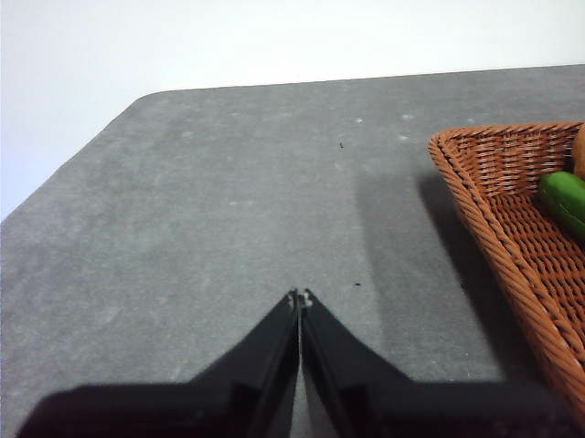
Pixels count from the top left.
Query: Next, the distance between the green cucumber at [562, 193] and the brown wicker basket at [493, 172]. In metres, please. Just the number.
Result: 0.066
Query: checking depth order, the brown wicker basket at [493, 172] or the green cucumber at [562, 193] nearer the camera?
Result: green cucumber
